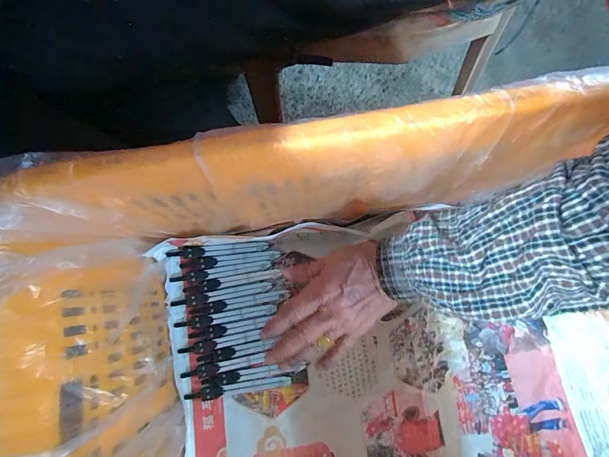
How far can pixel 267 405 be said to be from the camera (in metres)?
0.352

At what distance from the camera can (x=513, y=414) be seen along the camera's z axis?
1.131 feet

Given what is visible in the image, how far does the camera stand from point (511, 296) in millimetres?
230

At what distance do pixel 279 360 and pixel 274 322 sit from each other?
0.039 meters

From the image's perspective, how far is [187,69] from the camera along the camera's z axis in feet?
1.555

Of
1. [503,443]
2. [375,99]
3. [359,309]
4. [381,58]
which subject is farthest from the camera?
[375,99]

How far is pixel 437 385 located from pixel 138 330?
30.8 cm

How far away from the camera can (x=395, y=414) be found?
0.344 metres

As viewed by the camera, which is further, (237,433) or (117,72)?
(117,72)

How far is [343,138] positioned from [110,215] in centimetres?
16.1

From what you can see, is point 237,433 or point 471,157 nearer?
point 471,157

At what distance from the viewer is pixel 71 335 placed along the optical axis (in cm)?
22.1

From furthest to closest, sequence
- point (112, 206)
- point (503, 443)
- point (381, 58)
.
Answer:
point (381, 58), point (503, 443), point (112, 206)

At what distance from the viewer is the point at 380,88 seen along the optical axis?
778mm

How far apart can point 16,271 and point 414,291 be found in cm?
26.8

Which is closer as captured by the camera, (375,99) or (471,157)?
(471,157)

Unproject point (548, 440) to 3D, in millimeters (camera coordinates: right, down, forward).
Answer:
(250, 217, 338)

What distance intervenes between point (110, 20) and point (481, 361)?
0.591 meters

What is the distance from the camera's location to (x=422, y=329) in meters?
0.354

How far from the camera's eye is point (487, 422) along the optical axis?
346 millimetres

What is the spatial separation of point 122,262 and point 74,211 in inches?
3.89

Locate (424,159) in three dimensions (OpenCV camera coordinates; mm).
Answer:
(76, -44, 211)

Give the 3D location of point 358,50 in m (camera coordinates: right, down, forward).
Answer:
(0.064, -0.213, 0.395)
